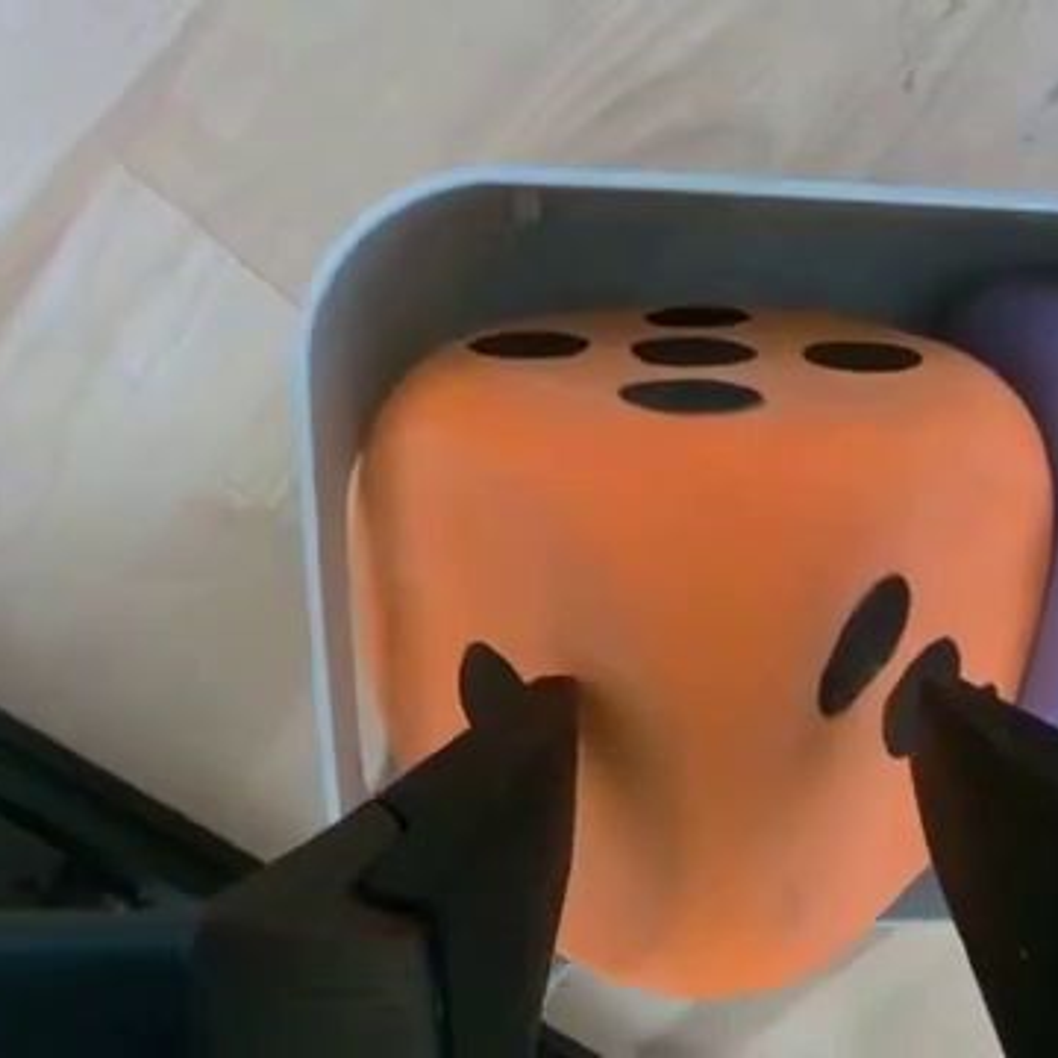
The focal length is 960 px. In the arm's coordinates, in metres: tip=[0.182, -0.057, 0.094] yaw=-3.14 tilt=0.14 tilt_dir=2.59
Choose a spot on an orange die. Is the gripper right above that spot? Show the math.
Orange die: pixel (686, 601)
Going straight down, the gripper lands at: (736, 704)
Offset right in the image ≈ -0.006 m
Offset up in the image ≈ 0.014 m
Image right, in the arm's axes = (cos(yaw), sin(yaw)) = (cos(-3.14), sin(-3.14)) = (-1.000, -0.002)
Image up, in the arm's axes = (-sin(yaw), cos(yaw)) = (0.002, -1.000)
Move = offset right · image right + offset up · image up = -0.006 · (-1.000, -0.002) + 0.014 · (0.002, -1.000) = (0.006, -0.014) m
New position = tip + move = (0.182, -0.057) + (0.006, -0.014) = (0.188, -0.071) m
Distance to move = √(0.006² + (-0.014)²) = 0.015 m
Lined up (within 0.02 m)? 0.015 < 0.02, so yes
